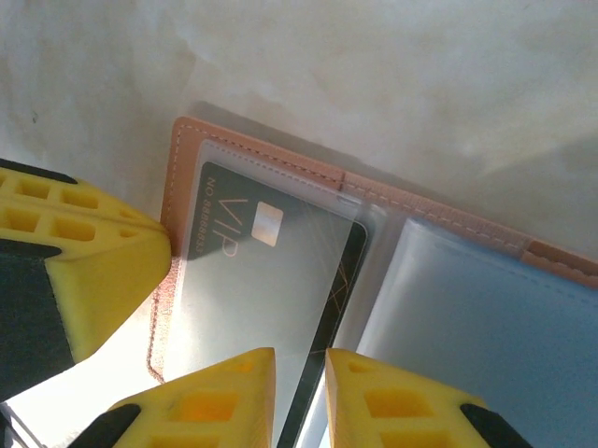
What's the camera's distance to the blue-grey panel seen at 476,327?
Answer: about 7.8 centimeters
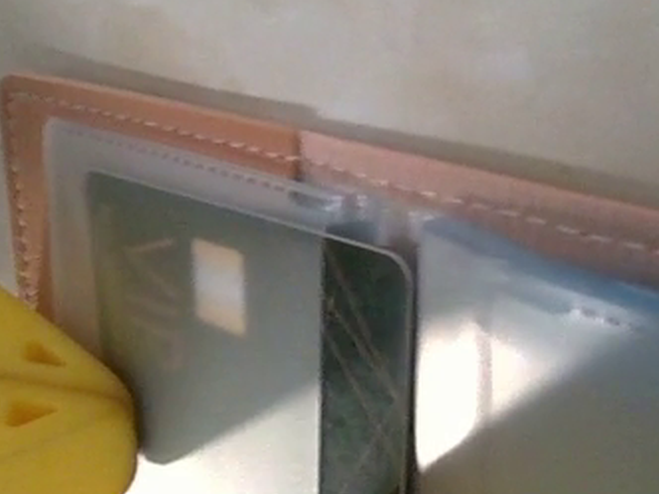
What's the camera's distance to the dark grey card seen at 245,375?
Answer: about 10.0 centimeters
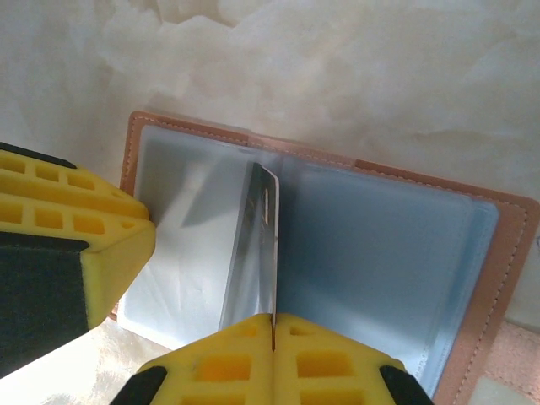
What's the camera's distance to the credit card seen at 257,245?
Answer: about 12.9 centimeters
